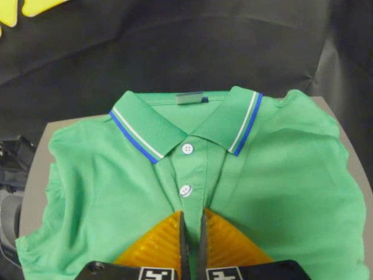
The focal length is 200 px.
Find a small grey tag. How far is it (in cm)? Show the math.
Location: (190, 98)
Opposite edges: (176, 99), (207, 97)
Span in the image = √((207 - 176)² + (99 - 97)²) = 31 px
Physical span ≈ 3.3 cm
Depth = focal length · physical span / span in the image = 200 · 3.3 / 31 = 21.3 cm
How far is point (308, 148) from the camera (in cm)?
14.8
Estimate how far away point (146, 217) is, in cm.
13.1
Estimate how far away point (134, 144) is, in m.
0.173
